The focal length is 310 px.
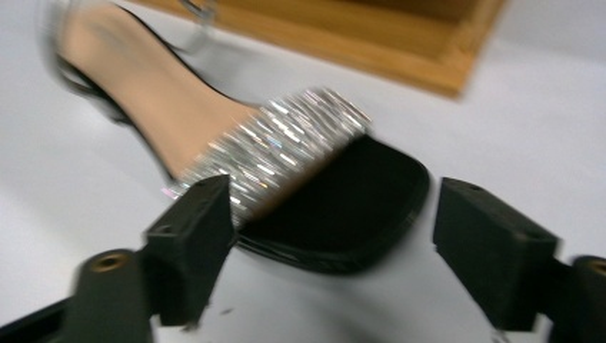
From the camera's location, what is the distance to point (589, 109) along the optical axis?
18.3cm

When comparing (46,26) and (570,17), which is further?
(46,26)

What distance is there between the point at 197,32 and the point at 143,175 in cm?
15.6

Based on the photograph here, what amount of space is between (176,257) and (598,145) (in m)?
0.217

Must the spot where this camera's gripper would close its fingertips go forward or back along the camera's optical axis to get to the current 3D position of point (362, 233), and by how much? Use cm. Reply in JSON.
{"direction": "forward", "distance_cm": 2.8}

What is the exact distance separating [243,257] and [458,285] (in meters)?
0.101

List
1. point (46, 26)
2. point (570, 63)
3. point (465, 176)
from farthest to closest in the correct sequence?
1. point (46, 26)
2. point (570, 63)
3. point (465, 176)

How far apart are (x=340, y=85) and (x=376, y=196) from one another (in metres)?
0.101

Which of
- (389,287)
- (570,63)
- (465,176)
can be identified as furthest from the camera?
(570,63)

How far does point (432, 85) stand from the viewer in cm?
20.1

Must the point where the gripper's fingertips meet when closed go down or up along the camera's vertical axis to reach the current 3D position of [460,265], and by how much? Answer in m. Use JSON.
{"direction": "down", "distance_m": 0.019}

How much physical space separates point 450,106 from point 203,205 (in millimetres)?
174

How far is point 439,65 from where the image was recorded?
0.211 m

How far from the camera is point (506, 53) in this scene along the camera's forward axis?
0.717 ft

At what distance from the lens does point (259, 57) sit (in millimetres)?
247

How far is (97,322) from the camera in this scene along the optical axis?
0.155 feet

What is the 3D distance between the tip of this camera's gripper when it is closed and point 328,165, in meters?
0.052

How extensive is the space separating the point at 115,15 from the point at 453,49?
9.12 inches

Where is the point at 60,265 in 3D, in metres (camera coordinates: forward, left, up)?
(0.161, 0.127, -0.049)

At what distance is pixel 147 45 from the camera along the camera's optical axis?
0.188 meters

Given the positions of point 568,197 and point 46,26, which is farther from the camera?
point 46,26

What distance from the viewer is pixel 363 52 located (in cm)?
22.6

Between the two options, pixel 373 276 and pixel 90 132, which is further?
pixel 90 132

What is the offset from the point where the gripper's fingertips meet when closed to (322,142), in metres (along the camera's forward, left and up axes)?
(0.044, -0.001, 0.021)

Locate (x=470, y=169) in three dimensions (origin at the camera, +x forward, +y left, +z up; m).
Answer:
(0.170, -0.093, 0.001)

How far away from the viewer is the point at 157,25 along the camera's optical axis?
0.296 meters

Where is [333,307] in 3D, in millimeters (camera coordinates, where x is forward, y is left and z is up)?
(138, -14, -61)
